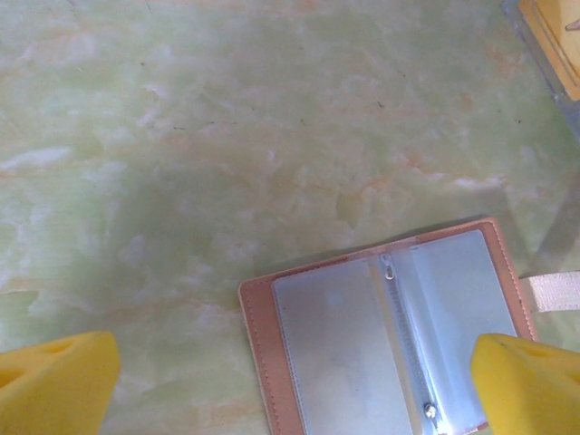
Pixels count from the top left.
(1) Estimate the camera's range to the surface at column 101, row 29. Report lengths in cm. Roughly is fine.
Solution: about 18 cm
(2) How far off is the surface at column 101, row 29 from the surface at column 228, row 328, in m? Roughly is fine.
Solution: about 0.17 m
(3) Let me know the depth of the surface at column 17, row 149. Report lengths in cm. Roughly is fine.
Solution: about 16 cm
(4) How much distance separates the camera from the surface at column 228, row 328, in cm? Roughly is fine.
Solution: about 17 cm
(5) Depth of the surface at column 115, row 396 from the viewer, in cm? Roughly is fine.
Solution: about 15 cm
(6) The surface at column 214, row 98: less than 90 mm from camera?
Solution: no
